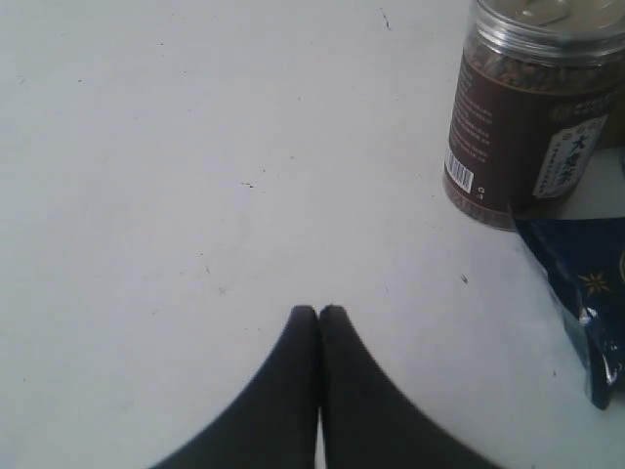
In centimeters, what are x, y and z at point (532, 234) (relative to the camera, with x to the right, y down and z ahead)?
(11.1, 1.1, 24.3)

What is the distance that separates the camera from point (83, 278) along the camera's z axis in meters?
0.275

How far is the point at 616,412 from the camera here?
8.06 inches

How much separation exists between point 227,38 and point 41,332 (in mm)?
294

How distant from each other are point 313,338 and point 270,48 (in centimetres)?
36.7

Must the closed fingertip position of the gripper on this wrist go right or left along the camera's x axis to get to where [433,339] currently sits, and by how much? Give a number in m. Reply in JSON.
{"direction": "right", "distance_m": 0.057}

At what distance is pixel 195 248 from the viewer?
283mm

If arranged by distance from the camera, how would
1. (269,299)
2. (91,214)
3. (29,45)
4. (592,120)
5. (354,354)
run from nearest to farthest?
(354,354)
(592,120)
(269,299)
(91,214)
(29,45)

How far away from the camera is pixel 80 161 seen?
34.2 centimetres

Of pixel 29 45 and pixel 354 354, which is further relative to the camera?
pixel 29 45

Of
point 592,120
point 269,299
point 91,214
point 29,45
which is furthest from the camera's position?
point 29,45

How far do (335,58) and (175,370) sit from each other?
0.280 meters

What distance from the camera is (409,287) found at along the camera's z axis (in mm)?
254

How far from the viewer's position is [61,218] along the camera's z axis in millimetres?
307

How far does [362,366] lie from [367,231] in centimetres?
19.7

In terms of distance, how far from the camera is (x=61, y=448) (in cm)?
21.4

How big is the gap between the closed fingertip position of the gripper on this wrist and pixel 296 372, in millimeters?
35

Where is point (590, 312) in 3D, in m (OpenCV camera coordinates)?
(0.120, 0.043, 0.209)

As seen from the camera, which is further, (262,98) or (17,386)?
(262,98)

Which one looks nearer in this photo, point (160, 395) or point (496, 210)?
point (160, 395)

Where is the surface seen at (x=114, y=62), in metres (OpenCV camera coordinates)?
(-0.172, -0.132, 0.425)

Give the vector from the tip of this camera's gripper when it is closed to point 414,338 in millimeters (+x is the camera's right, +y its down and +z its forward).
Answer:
(49, 29, 115)

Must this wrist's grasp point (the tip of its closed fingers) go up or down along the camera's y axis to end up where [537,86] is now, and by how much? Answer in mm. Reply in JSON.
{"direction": "up", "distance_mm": 85}

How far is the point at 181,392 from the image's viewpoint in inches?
8.91

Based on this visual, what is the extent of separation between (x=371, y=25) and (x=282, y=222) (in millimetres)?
235

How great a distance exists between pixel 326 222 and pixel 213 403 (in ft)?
0.389

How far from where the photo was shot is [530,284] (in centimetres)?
25.0
